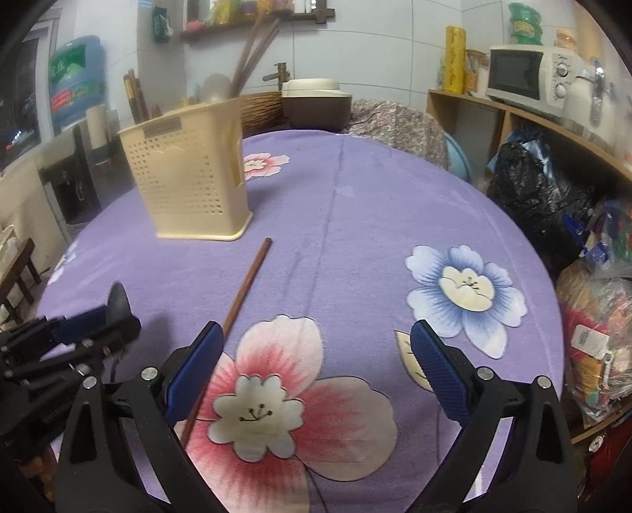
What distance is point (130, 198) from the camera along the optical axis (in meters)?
0.385

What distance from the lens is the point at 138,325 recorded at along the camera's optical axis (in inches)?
4.99

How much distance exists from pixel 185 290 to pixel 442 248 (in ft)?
0.904

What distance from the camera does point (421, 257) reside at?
240 mm

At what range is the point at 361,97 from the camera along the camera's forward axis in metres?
1.012

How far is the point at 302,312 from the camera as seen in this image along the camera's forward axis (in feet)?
0.634

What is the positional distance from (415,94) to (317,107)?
0.703 m

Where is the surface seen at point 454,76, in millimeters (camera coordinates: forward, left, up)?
(723, -609, 789)

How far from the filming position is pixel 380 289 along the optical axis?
0.687 feet

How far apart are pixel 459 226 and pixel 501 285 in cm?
10.5

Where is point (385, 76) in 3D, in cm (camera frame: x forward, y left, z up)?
(92.6, -34.2, 88.4)

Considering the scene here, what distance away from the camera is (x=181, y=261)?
9.45 inches

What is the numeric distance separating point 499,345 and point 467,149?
3.880ft

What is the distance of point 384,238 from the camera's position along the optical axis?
0.868 feet

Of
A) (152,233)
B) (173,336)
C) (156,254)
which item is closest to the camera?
(173,336)

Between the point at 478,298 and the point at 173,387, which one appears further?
the point at 478,298

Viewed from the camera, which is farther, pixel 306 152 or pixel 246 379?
pixel 306 152

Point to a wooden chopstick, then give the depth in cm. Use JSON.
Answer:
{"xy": [245, 288], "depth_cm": 20.9}
